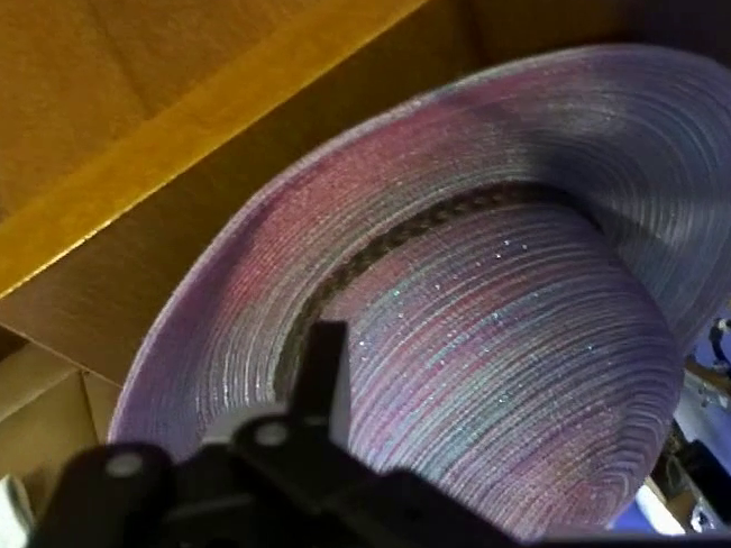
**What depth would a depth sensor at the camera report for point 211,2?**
around 32.8 cm

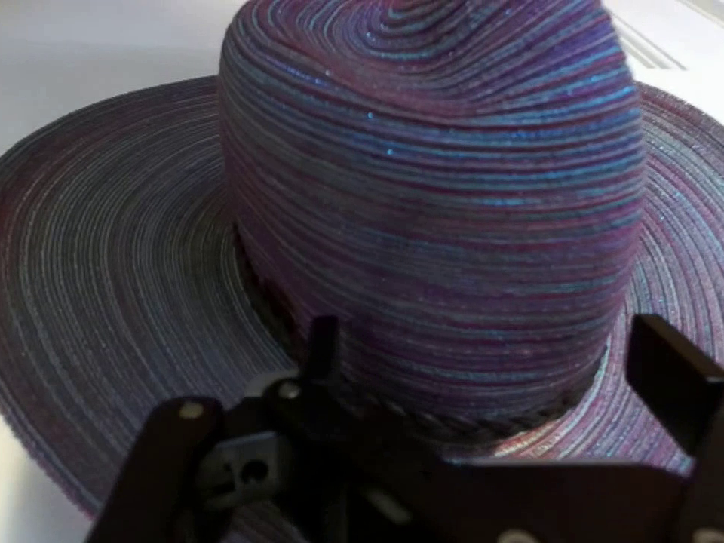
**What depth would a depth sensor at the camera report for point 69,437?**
around 14.5 cm

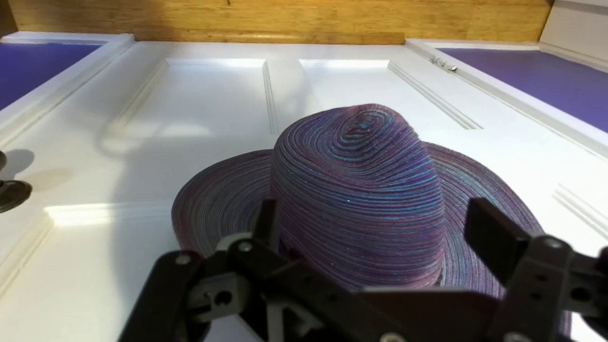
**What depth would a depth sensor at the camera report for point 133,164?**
around 51.1 cm

